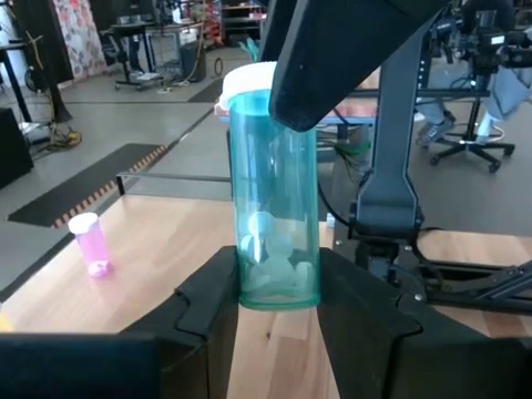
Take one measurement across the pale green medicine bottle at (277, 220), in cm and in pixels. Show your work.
Physical span ≈ 6.6 cm
Opposite edges: (262, 63), (286, 309)
Span in the image = √((286 - 262)² + (309 - 63)²) = 247 px
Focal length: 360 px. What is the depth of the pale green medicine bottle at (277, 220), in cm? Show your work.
Distance = focal length · physical span / span in the image = 360 · 6.6 / 247 = 9.6 cm
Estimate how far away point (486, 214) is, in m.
2.133
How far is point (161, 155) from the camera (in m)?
3.285
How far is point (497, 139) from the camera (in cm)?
291.3
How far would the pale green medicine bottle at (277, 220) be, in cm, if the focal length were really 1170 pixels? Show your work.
Distance = focal length · physical span / span in the image = 1170 · 6.6 / 247 = 31.3 cm
